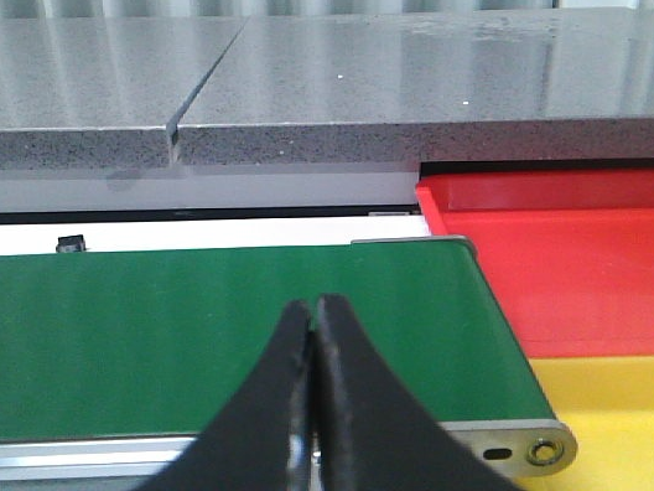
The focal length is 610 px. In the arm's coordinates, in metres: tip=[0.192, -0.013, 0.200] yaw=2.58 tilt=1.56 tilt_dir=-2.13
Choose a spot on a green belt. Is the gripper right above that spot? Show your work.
Green belt: pixel (167, 330)
Spot straight below the gripper: below the image
Error right in the image ≈ -0.081 m
Error up in the image ≈ 0.166 m
Image right, in the arm's axes = (cos(yaw), sin(yaw)) = (cos(2.58), sin(2.58)) = (-0.846, 0.533)
Image up, in the arm's axes = (-sin(yaw), cos(yaw)) = (-0.533, -0.846)
Move = error right × image right + error up × image up = -0.081 × (-0.846, 0.533) + 0.166 × (-0.533, -0.846) = (-0.020, -0.184) m
New position = tip + move = (0.192, -0.013) + (-0.020, -0.184) = (0.172, -0.197) m
Length of the move = √((-0.020)² + (-0.184)²) = 0.185 m
Lined up (within 0.02 m)? 0.185 ≥ 0.02, so no
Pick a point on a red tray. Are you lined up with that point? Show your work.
Red tray: pixel (587, 256)
Spot straight below the gripper: below the image
Error right in the image ≈ 0.211 m
Error up in the image ≈ 0.341 m
Image right, in the arm's axes = (cos(yaw), sin(yaw)) = (cos(2.58), sin(2.58)) = (-0.846, 0.533)
Image up, in the arm's axes = (-sin(yaw), cos(yaw)) = (-0.533, -0.846)
Move = error right × image right + error up × image up = 0.211 × (-0.846, 0.533) + 0.341 × (-0.533, -0.846) = (-0.360, -0.176) m
New position = tip + move = (0.192, -0.013) + (-0.360, -0.176) = (-0.168, -0.189) m
Length of the move = √((-0.360)² + (-0.176)²) = 0.401 m
Lined up (within 0.02 m)? 0.401 ≥ 0.02, so no
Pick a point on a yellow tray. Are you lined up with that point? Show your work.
Yellow tray: pixel (637, 418)
Spot straight below the gripper: below the image
Error right in the image ≈ 0.169 m
Error up in the image ≈ 0.170 m
Image right, in the arm's axes = (cos(yaw), sin(yaw)) = (cos(2.58), sin(2.58)) = (-0.846, 0.533)
Image up, in the arm's axes = (-sin(yaw), cos(yaw)) = (-0.533, -0.846)
Move = error right × image right + error up × image up = 0.169 × (-0.846, 0.533) + 0.170 × (-0.533, -0.846) = (-0.234, -0.054) m
New position = tip + move = (0.192, -0.013) + (-0.234, -0.054) = (-0.042, -0.067) m
Length of the move = √((-0.234)² + (-0.054)²) = 0.240 m
Lined up (within 0.02 m)? 0.240 ≥ 0.02, so no
